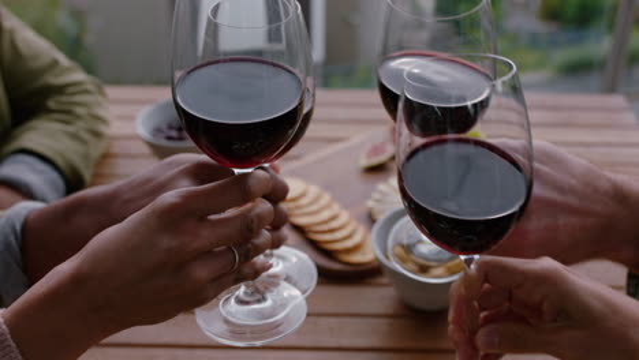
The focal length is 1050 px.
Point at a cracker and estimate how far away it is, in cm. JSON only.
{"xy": [335, 233], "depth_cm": 93.2}
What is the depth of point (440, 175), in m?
0.71
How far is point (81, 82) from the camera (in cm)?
110.7
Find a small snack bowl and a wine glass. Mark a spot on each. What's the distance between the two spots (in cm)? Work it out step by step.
Small snack bowl: pixel (406, 278), depth ≈ 83.4 cm
Wine glass: pixel (460, 161), depth ≈ 70.1 cm
Offset in the image plane ≈ 9.4 cm
Depth offset = 83.4 − 70.1 = 13.3 cm
Straight-line distance = √(offset in the image plane² + depth offset²) = √(9.4² + 13.3²) = 16.3 cm
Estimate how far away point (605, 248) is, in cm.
85.2
